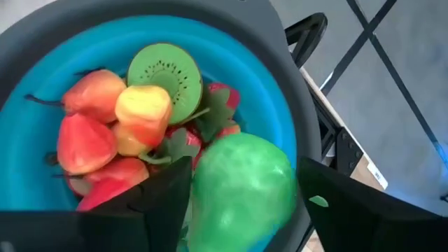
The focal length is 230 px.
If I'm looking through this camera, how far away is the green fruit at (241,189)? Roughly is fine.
10 centimetres
